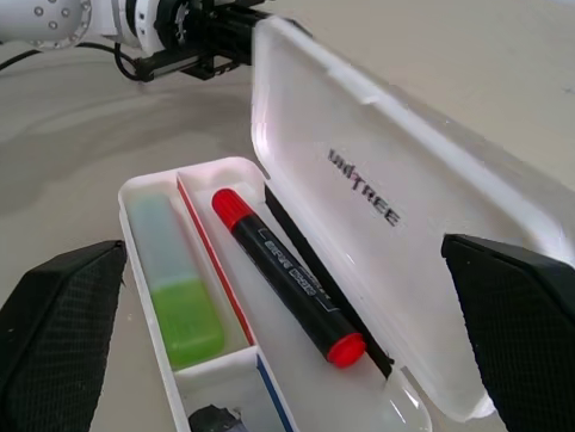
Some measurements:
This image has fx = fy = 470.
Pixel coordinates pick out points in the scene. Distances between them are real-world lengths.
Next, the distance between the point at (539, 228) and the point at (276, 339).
12.5 centimetres.
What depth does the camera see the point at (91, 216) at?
30.0 centimetres.
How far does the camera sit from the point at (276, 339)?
22.5 centimetres.
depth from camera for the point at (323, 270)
24.9 centimetres.
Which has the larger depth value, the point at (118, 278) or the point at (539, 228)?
The point at (539, 228).
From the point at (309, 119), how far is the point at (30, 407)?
21.8 centimetres.
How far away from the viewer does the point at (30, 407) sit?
5.8 centimetres.
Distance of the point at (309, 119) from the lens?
25.7 centimetres.
